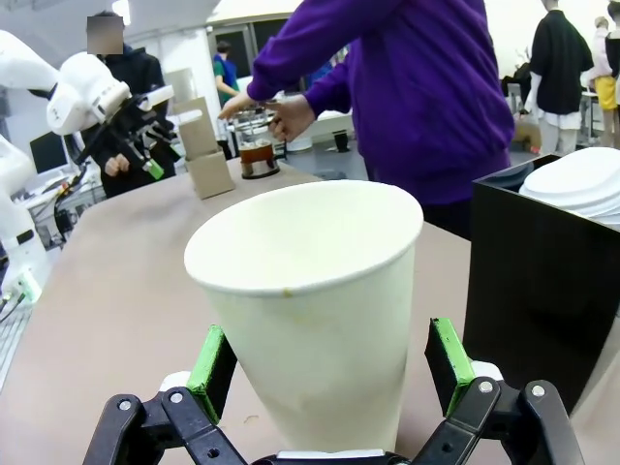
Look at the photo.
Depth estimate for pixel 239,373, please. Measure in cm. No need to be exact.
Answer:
28 cm
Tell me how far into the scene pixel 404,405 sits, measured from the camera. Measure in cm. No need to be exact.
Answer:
22 cm
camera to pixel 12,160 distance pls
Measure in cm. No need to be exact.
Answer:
66 cm
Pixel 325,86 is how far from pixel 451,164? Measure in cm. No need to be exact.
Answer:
38 cm
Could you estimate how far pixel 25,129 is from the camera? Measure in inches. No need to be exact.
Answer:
182 in
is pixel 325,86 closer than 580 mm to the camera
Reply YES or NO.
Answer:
NO
